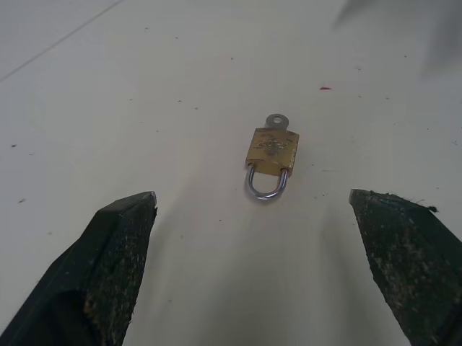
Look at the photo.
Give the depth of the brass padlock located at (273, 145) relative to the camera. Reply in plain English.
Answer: Roughly 14.6 cm from the viewpoint.
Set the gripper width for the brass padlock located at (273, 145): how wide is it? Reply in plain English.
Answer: 2.3 cm, roughly.
